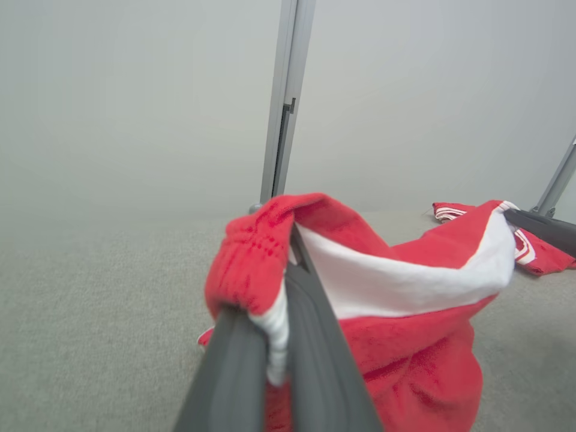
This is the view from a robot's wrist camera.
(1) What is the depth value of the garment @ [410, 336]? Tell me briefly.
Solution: 13.7 centimetres.
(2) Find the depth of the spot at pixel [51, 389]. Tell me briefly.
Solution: Roughly 19.0 centimetres from the viewpoint.
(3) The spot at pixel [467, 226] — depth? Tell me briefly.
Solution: Roughly 22.1 centimetres from the viewpoint.
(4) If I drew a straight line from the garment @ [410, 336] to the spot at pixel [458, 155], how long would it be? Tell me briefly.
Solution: 90.1 centimetres or so.
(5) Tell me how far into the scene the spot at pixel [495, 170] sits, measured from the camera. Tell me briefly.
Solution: Approximately 95.6 centimetres.
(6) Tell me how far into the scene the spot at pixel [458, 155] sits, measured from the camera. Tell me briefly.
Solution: Approximately 87.6 centimetres.
